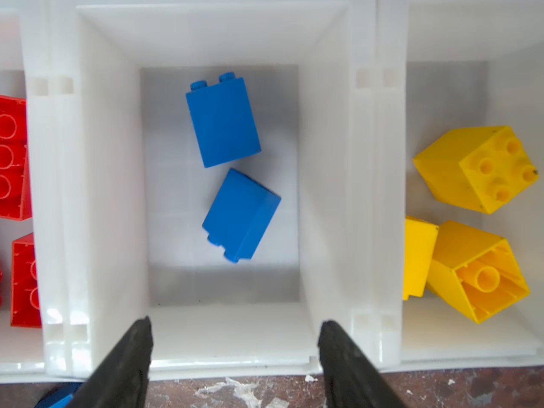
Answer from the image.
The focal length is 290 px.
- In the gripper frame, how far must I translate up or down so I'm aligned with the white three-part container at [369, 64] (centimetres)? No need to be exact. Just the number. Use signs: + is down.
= -7
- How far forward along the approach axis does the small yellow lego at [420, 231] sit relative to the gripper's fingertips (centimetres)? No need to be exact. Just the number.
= 6
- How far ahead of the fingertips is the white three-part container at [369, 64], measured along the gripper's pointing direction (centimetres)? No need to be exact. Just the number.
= 5
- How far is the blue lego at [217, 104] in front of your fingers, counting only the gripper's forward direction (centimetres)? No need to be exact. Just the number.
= 9
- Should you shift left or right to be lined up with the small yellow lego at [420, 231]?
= right
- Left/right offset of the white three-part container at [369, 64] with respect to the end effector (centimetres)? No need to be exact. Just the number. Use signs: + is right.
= 5
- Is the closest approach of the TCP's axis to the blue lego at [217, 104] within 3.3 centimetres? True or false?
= False.
